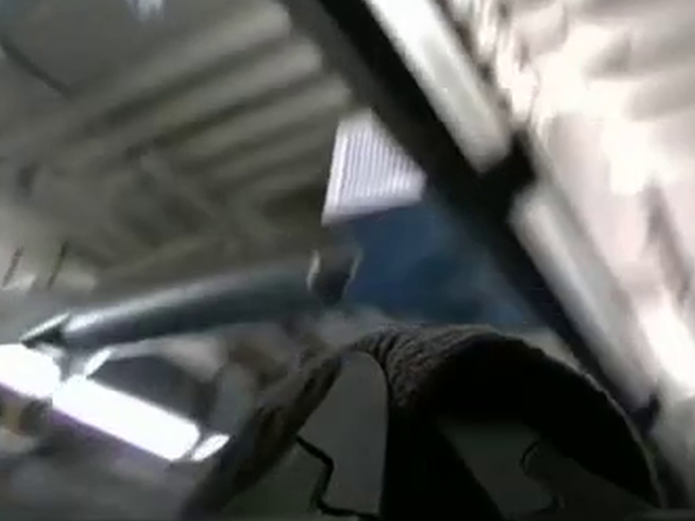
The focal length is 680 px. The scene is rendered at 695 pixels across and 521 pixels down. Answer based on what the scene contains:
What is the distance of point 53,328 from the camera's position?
2623mm

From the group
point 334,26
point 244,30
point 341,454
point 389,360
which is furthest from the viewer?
point 244,30

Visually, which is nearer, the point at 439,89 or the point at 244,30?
the point at 439,89

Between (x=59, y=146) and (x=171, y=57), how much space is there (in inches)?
25.11

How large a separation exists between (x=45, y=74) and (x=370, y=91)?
4.721 feet

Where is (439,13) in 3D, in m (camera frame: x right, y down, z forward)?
(0.132, -0.354, 0.985)

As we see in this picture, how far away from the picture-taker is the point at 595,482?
0.215 ft

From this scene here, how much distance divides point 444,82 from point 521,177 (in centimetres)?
25.3

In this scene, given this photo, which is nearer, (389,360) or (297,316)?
(389,360)

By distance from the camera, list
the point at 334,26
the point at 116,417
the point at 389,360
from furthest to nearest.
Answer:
the point at 116,417
the point at 334,26
the point at 389,360

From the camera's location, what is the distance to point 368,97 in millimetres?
1048

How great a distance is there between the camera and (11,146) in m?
2.339

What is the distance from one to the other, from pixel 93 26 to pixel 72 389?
1635 millimetres

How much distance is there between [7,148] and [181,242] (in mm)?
691

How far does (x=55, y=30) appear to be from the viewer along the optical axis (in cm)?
192.2

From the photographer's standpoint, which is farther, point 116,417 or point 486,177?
point 116,417

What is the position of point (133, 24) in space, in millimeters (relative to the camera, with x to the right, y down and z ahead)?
(-589, -647, 1852)

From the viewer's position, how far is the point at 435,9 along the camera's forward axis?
3.216 feet

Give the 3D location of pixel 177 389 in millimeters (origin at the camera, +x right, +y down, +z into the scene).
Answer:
(-755, 572, 2980)

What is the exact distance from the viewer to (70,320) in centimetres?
254.6

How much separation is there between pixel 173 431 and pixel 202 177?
1.302 m

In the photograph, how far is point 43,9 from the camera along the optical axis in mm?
1872

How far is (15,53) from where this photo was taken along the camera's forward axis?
2.009 metres
